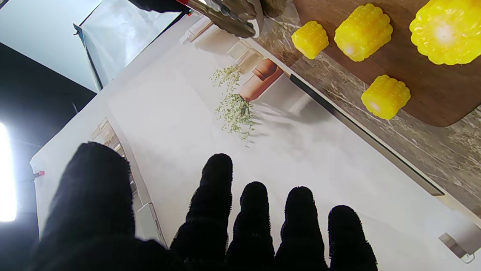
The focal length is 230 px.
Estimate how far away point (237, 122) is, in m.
0.789
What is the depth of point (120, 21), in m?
2.603
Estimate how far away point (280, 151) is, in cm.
69.2
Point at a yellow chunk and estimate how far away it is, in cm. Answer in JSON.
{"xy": [385, 96], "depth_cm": 26.8}
